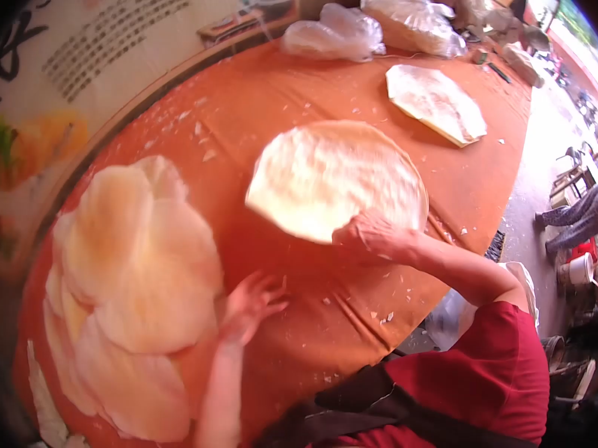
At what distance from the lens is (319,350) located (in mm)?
384

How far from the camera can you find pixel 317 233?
388mm

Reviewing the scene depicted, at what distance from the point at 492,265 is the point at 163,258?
0.573 meters

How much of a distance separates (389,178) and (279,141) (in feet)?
0.845

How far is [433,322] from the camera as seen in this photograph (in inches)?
31.97

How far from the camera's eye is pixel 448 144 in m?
0.501

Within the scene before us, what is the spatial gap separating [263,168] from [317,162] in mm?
117

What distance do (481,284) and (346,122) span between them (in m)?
0.443

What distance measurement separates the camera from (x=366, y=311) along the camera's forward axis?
0.403 meters

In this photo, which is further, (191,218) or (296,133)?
(296,133)

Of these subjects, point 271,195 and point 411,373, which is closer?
point 411,373

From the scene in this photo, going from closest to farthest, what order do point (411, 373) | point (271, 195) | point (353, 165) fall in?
point (411, 373), point (271, 195), point (353, 165)

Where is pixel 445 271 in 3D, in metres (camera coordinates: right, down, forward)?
(0.190, 0.062, 0.249)

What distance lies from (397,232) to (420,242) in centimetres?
3.5

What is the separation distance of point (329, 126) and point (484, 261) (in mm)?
427

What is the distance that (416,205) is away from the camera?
451 millimetres

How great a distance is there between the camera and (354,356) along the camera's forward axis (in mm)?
374

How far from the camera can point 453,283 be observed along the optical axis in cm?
25.0

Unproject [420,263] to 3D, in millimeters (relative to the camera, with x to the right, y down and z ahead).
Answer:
(153, 50, 258)

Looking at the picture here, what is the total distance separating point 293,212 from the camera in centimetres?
41.1

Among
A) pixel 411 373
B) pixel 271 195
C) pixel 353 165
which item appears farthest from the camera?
pixel 353 165

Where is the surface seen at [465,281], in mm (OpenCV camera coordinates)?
(221, 76, 238)
